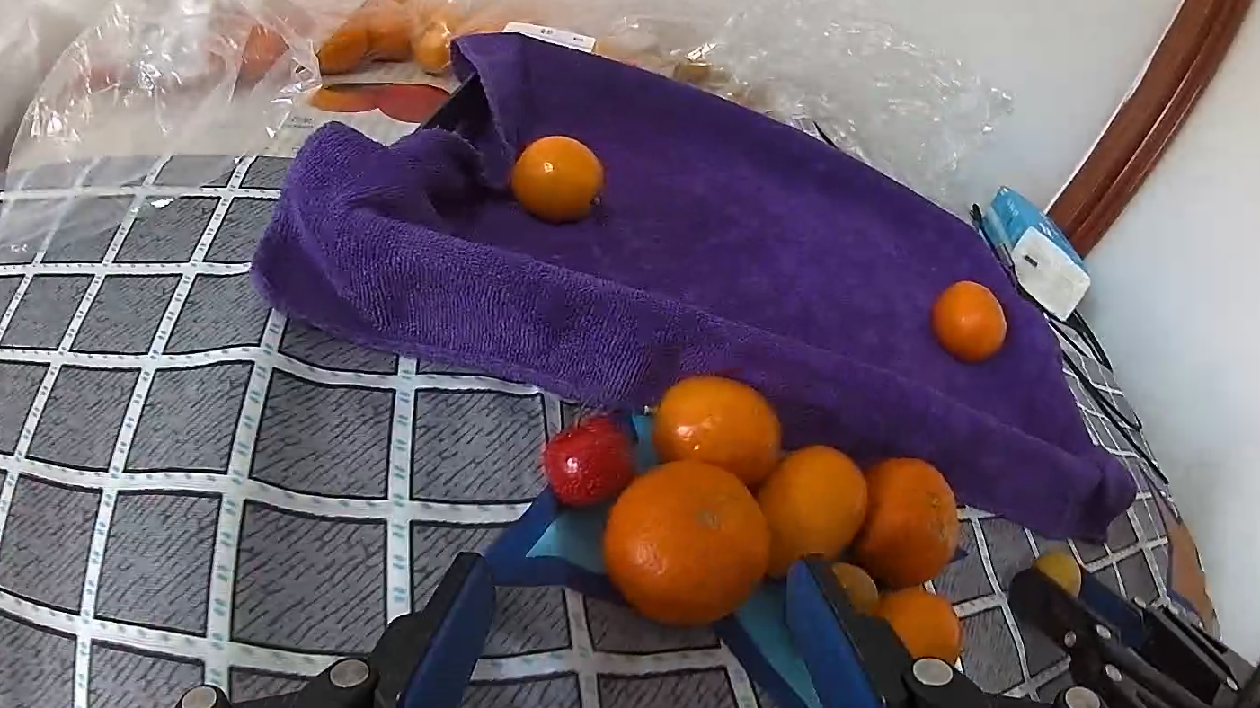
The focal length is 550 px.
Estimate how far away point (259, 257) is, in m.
0.125
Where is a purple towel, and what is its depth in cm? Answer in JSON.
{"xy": [743, 249], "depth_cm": 23.7}
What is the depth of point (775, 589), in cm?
14.8
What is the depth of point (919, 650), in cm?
12.3
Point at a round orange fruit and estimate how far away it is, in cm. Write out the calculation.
Location: (684, 541)
Edges: (628, 486), (743, 601)
Size in the image = √((743 - 628)² + (601 - 486)²) = 163 px
True size ≈ 3.8 cm
Depth = focal length × true size / size in the image = 550 × 3.8 / 163 = 12.8 cm
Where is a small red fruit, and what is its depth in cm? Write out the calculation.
Location: (589, 464)
Edges: (549, 483), (631, 442)
Size in the image = √((631 - 549)² + (483 - 442)²) = 92 px
True size ≈ 2.2 cm
Depth = focal length × true size / size in the image = 550 × 2.2 / 92 = 13.2 cm
